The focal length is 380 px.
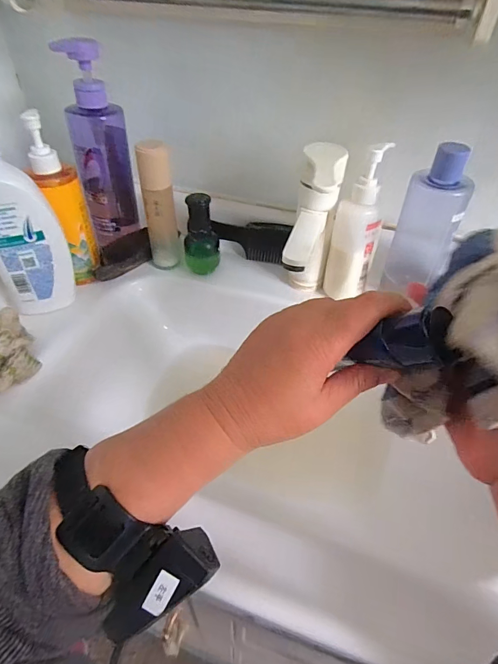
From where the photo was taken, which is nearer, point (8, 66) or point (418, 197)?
point (418, 197)

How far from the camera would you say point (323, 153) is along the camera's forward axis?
0.411m

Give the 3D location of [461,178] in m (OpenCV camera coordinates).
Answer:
(0.217, -0.157, 0.394)

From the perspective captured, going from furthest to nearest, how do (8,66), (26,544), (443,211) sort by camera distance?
1. (8,66)
2. (443,211)
3. (26,544)

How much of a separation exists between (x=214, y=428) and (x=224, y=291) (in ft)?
1.147

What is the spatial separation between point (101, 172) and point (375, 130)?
367mm

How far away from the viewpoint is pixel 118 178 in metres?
0.516

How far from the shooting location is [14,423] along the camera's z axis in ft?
1.272

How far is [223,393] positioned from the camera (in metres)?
0.246

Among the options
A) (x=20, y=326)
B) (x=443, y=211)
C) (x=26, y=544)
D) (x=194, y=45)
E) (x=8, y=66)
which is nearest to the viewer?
(x=26, y=544)

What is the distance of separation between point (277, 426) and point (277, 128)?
0.445 meters

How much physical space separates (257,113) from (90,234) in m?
0.278

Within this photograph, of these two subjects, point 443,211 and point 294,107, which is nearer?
point 443,211

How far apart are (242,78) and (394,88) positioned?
197 millimetres

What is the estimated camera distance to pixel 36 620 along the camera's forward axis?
0.201 meters

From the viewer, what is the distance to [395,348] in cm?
24.9

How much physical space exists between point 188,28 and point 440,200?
37.9 centimetres

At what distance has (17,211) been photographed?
0.401m

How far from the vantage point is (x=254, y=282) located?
0.565m

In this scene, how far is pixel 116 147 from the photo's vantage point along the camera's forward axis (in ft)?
1.628

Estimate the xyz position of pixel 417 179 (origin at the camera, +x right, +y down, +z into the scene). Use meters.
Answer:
(0.178, -0.161, 0.406)

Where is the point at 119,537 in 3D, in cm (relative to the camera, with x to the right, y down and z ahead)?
(-7.5, 11.9, 22.2)

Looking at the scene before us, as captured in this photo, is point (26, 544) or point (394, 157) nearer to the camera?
point (26, 544)
